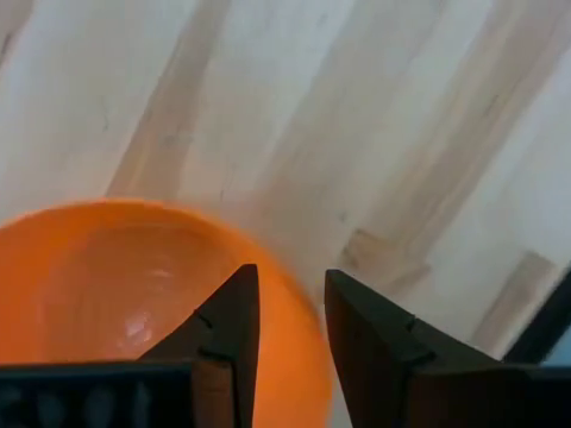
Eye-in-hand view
1. Which is further into the scene, point (46, 35) or the plain orange mini bowl seen at (105, 310)? Reply in plain English.
The plain orange mini bowl seen at (105, 310) sits farther back.
2. How far into the scene is point (68, 189), counting from the camera? Measure in mm. Reply in plain English.
The camera is 132mm from point (68, 189).
3. How far off is point (457, 144) from whoever took this picture? Measure in mm. Reply in plain English.
Looks like 154mm.
4. Which object has the greater depth, point (55, 30) or point (554, 57)? Reply in plain English.
Point (554, 57), by depth.
5. What's the depth to point (383, 162)? Measure in mm. Reply in plain English.
About 151mm from the camera.
6. what depth is point (413, 174) at
Measure in mm. Reply in plain English.
That's 155mm.
7. I'd like to know the distance between point (413, 174) and the plain orange mini bowl seen at (105, 310). Measure in mm. Reply in plain English.
That's roughly 132mm.
